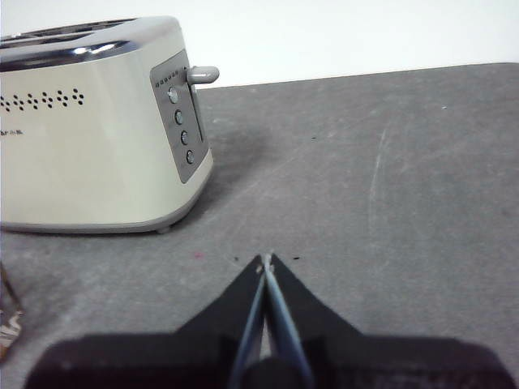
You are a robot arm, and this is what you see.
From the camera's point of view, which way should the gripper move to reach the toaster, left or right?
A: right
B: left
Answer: B: left
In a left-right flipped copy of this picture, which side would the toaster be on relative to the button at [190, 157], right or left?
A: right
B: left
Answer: A: right
